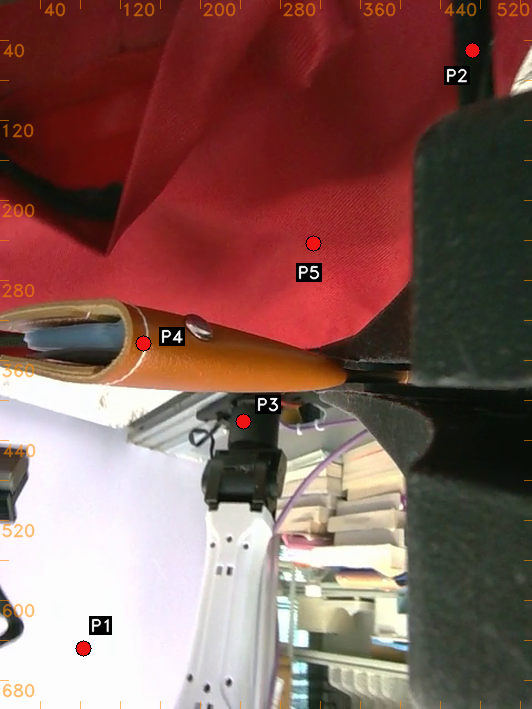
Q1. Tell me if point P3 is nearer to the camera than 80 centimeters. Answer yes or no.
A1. yes

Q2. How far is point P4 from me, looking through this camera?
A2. 7.5 centimeters

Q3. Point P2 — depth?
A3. 13.9 centimeters

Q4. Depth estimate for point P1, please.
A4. 59.9 centimeters

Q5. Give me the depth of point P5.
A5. 23.0 centimeters

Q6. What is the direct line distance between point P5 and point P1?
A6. 66.1 centimeters

